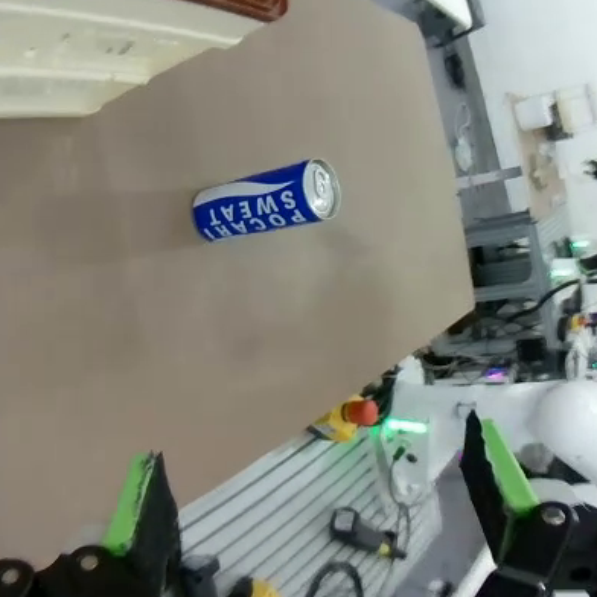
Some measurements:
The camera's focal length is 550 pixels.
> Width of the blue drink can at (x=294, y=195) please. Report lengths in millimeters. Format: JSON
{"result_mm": 47}
